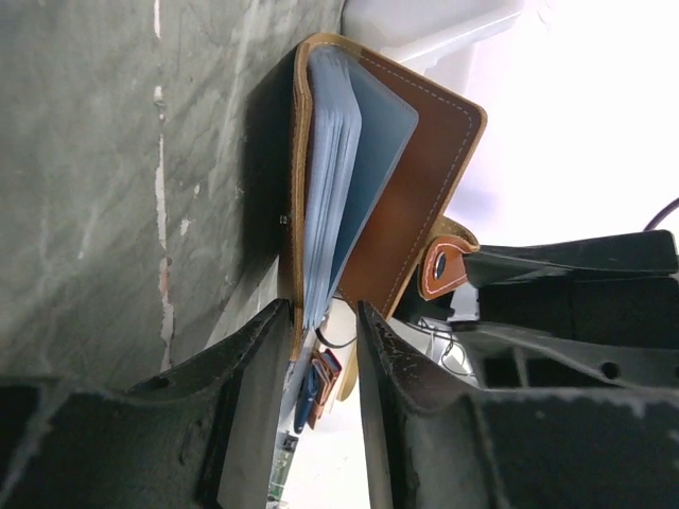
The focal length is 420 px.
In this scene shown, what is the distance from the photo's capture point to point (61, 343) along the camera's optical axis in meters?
0.063

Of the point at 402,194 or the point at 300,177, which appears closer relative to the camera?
the point at 300,177

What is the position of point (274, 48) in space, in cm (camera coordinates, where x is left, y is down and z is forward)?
(1.8, -6.0, 11.9)

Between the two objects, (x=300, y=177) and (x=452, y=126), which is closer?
(x=300, y=177)

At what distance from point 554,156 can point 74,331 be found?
749 mm

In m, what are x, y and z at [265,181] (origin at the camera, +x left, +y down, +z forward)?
(0.026, -0.027, 0.150)

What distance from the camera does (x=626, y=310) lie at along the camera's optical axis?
217 mm

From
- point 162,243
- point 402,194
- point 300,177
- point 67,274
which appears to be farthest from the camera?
point 402,194

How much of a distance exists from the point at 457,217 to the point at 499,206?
75mm

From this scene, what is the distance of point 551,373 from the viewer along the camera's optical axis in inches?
8.66

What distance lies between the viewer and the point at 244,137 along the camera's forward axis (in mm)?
116

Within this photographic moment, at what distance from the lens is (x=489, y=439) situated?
0.103 feet

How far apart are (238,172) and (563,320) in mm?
198

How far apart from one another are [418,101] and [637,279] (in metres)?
0.163

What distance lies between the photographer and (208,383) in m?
0.073

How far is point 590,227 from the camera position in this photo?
2.380 ft

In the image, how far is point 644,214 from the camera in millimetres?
695

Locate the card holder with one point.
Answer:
(414, 180)
